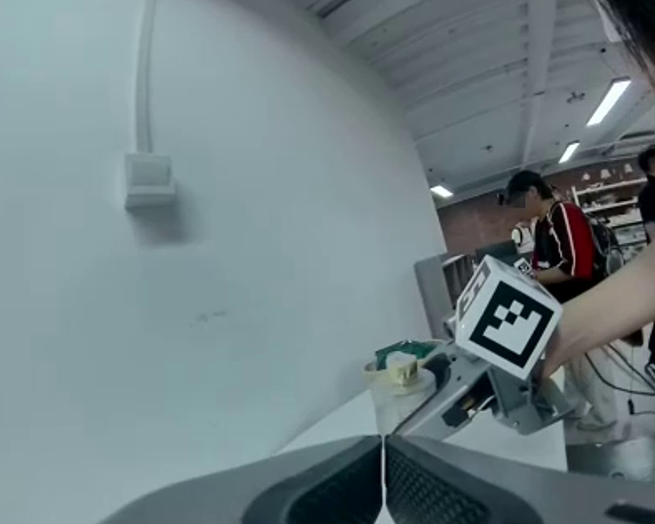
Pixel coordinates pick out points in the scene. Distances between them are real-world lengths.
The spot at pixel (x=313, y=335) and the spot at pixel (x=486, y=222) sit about 4.37 m from each other.
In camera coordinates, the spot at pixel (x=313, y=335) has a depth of 0.64 m.
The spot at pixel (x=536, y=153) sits 3.41 m from the camera.
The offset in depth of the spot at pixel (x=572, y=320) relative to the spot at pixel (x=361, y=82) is -1.29 m.
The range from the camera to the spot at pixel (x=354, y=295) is 0.82 m.
